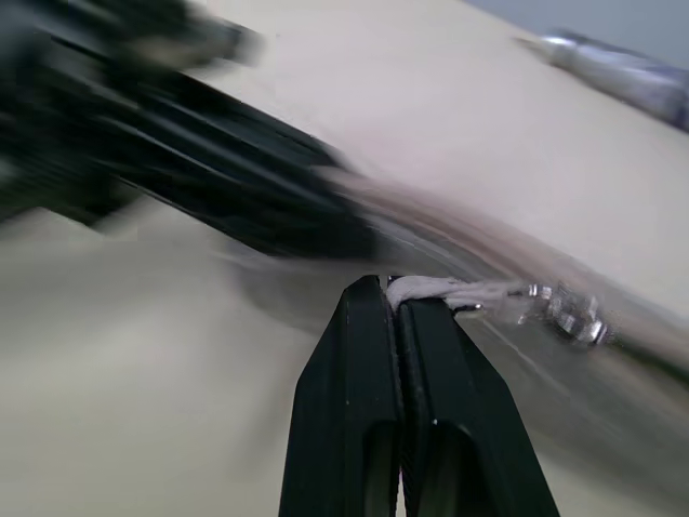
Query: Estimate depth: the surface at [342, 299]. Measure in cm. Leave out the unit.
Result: 8.0
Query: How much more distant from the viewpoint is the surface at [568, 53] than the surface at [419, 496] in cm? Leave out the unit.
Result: 44.2
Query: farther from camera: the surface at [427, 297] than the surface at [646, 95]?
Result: no
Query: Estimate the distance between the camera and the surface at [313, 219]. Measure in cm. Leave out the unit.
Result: 10.6
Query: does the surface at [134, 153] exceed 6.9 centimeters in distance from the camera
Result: yes
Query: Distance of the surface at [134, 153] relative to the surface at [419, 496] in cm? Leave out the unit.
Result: 9.3
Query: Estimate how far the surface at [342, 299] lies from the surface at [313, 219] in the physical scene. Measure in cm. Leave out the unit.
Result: 3.2
